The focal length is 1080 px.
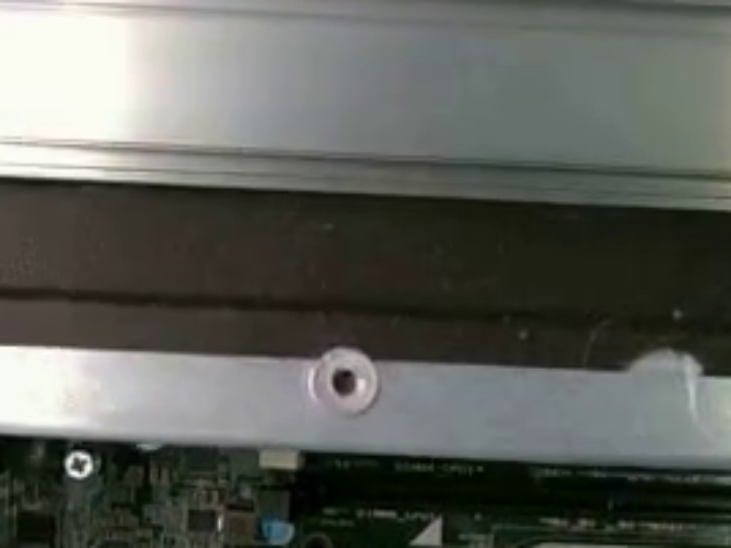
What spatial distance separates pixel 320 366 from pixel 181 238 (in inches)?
0.53

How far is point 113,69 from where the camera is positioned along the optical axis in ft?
0.813

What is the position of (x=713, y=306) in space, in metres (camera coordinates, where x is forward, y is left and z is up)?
(0.078, -0.025, -0.002)

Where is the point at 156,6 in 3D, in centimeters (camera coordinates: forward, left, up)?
(24.7, 4.9, 6.2)

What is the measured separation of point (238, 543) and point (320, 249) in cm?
16.3

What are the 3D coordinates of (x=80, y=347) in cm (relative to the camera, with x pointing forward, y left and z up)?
(7.7, 2.0, -0.5)

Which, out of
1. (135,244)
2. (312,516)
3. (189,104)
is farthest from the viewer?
(189,104)

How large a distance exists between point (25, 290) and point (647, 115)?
20.4cm

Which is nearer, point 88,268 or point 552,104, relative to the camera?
point 88,268

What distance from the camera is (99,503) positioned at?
0.226 m

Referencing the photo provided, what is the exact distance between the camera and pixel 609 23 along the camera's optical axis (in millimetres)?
252

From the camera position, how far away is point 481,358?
0.078 m

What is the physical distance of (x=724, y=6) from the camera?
0.252m

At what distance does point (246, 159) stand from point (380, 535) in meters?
0.090

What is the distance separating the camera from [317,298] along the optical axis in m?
0.076

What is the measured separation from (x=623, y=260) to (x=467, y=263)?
0.43 inches

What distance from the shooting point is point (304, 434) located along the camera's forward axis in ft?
0.256

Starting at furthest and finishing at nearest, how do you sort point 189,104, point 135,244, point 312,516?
point 189,104 > point 312,516 > point 135,244

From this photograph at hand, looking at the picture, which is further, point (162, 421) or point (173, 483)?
point (173, 483)

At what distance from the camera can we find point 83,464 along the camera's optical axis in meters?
0.224

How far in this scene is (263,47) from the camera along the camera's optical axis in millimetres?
249

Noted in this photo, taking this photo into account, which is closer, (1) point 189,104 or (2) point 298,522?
(2) point 298,522
